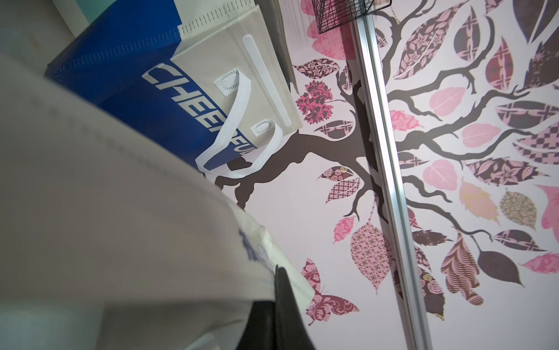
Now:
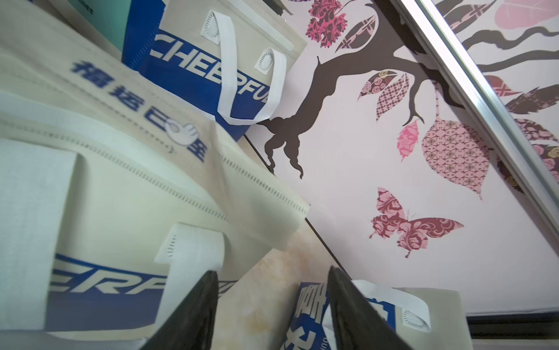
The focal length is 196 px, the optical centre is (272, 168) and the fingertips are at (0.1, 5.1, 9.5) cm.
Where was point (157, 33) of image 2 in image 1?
[164, 63]
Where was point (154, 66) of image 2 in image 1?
[141, 88]
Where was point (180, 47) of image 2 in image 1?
[183, 84]
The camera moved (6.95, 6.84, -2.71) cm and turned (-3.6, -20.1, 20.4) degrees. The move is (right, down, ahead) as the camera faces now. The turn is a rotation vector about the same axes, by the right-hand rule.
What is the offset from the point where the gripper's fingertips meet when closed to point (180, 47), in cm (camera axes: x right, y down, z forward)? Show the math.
Same point in image 1: (183, 84)
Lens distortion: small, but non-square pixels can throw off triangulation
Estimated depth ≈ 23.4 cm
Right of the camera ≈ -11.0 cm
Down from the camera ≈ -13.3 cm
From the fingertips = (right, down, depth) − fingertips = (-11.0, -13.3, 23.4) − (0.1, 5.1, 9.5) = (-11.1, -18.4, 13.9) cm
If I closed now, would that point be between the fingertips? no
